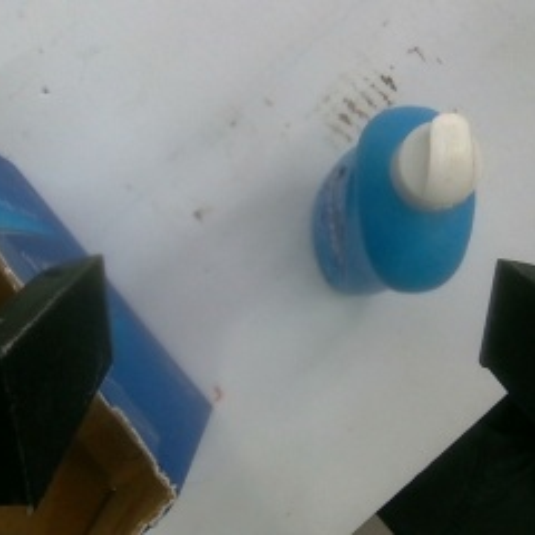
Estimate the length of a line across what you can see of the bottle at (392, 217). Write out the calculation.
Physical size ≈ 8.2 cm
Edge pixels: (382, 289), (409, 108)
Size in the image = sqrt((409 - 382)^2 + (289 - 108)^2) = 183 px
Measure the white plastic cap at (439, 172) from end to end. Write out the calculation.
Physical size ≈ 3.2 cm
Edge pixels: (418, 128), (455, 204)
Size in the image = sqrt((455 - 418)^2 + (204 - 128)^2) = 85 px
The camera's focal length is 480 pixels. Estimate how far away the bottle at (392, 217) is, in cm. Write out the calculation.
Distance = focal length * physical size / size in the image = 480 * 8.2 / 183 = 21.5 cm
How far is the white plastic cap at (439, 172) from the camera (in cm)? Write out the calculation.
Distance = focal length * physical size / size in the image = 480 * 3.2 / 85 = 18.1 cm
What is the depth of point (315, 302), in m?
0.365
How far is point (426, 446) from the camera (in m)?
0.359
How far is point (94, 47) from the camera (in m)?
0.376
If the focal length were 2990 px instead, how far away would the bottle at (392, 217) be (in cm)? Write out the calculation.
Distance = focal length * physical size / size in the image = 2990 * 8.2 / 183 = 134.0 cm
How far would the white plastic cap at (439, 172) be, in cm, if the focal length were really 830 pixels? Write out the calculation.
Distance = focal length * physical size / size in the image = 830 * 3.2 / 85 = 31.2 cm
